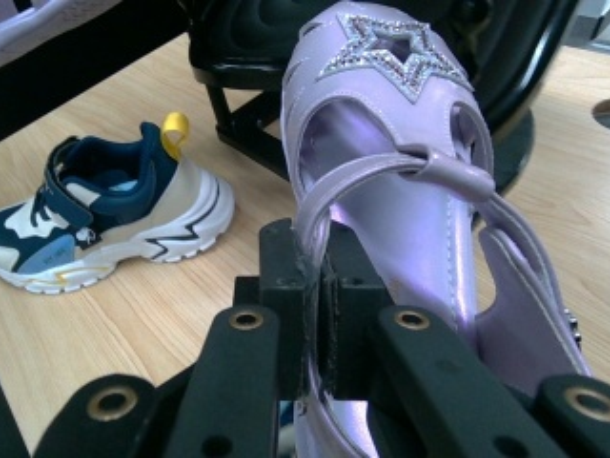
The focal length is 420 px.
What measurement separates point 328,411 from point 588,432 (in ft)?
0.151

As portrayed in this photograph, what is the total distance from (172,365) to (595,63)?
478mm

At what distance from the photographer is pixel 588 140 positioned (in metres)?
0.368

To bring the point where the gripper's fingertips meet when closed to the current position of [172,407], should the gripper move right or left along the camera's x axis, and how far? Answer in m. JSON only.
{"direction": "left", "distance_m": 0.018}

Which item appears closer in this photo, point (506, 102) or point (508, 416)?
point (508, 416)

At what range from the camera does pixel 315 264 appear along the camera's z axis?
0.308 feet

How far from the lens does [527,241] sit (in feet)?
0.362

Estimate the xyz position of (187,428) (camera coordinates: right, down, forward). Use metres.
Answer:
(-0.014, 0.024, 0.049)

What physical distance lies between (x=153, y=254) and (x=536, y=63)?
0.290m

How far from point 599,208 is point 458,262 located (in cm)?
25.9

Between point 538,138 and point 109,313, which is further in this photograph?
point 538,138

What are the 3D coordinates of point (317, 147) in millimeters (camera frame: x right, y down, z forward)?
(4, -27, 137)

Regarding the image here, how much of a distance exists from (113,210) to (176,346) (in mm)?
109

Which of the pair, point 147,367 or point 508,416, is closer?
point 508,416

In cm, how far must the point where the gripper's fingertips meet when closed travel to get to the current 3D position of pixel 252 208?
26.1

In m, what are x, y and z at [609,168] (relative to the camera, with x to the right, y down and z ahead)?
(0.237, -0.047, 0.346)

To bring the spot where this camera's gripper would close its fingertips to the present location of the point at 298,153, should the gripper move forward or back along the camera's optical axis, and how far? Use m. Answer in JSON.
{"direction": "forward", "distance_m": 0.020}

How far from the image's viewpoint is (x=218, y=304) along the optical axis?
0.311 meters

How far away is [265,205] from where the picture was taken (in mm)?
369

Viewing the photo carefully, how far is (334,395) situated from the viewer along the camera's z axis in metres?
0.081

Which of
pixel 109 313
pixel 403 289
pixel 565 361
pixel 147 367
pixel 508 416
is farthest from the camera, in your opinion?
pixel 109 313

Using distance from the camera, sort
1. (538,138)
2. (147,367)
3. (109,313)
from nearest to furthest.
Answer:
(147,367)
(109,313)
(538,138)

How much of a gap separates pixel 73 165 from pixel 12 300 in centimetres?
13.7

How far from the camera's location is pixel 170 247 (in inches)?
12.97

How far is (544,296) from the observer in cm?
10.4

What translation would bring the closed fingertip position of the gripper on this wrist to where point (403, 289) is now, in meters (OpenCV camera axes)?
(0.030, 0.011, 0.012)

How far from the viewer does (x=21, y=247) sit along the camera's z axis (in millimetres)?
313
